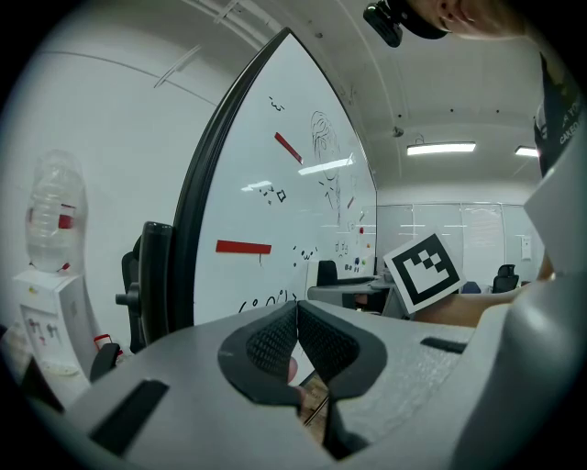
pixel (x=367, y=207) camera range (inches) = 26.6
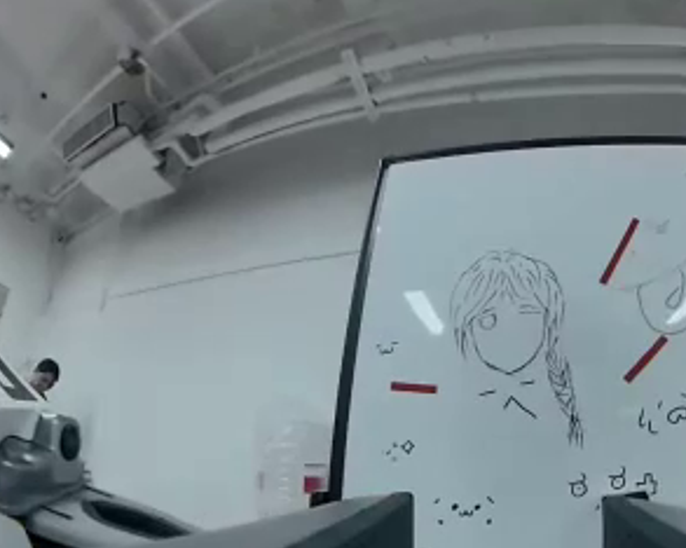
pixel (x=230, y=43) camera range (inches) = 91.3
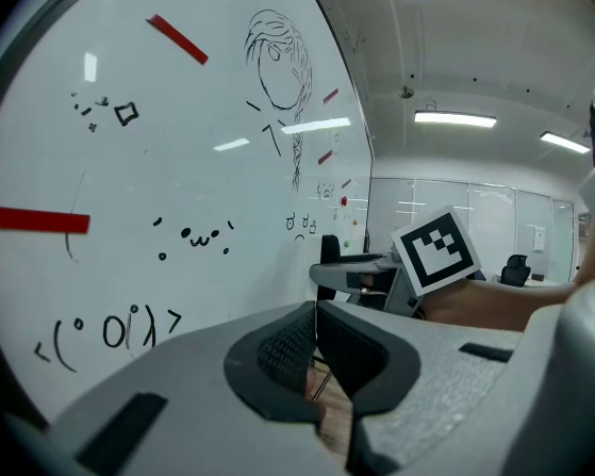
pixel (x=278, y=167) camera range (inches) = 7.6
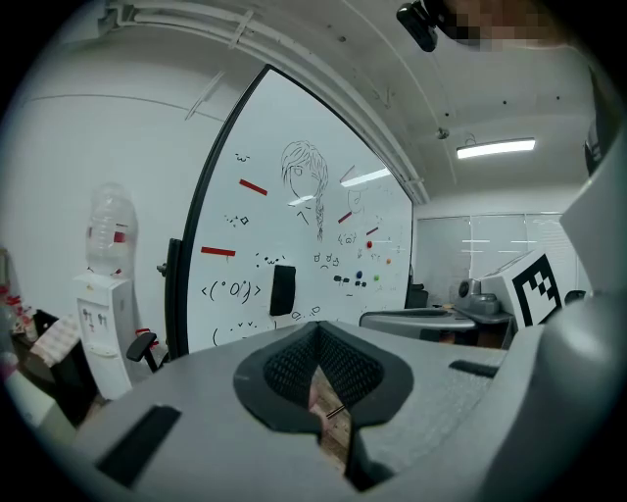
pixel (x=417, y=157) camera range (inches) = 82.3
